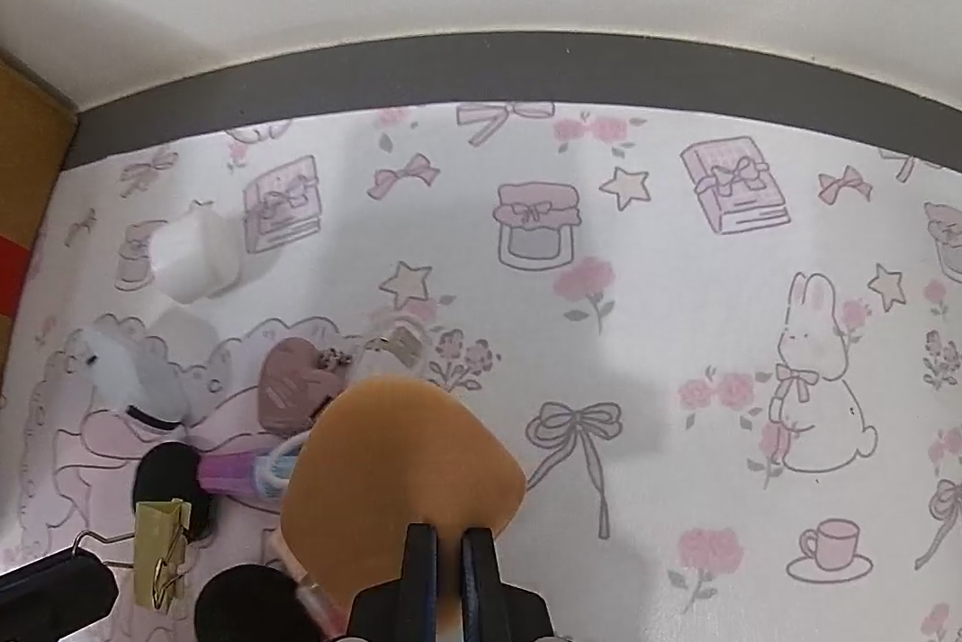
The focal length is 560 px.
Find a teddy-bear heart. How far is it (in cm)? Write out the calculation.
Location: (295, 386)
Endpoints: (259, 423), (319, 355)
Size in the image = √((319 − 259)² + (423 − 355)²) = 91 px
True size ≈ 3.2 cm
Distance from the camera = focal length × true size / size in the image = 560 × 3.2 / 91 = 19.7 cm
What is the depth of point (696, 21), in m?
0.185
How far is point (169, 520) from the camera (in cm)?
14.3
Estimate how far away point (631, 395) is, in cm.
17.8
